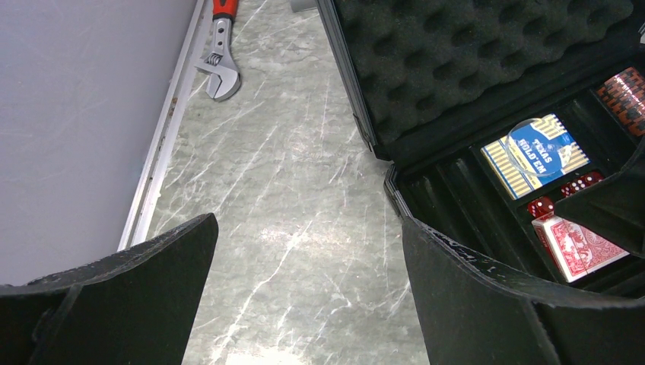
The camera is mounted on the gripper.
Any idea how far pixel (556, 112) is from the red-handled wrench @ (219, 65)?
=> Best guess: 415mm.
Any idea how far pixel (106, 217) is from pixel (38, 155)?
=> Best guess: 115mm.
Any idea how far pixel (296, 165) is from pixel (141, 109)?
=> Best guess: 226mm.
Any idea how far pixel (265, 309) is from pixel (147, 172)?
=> Best guess: 244mm.
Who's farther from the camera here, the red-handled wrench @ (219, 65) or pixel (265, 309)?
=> The red-handled wrench @ (219, 65) sits farther back.
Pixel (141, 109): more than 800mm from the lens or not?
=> No
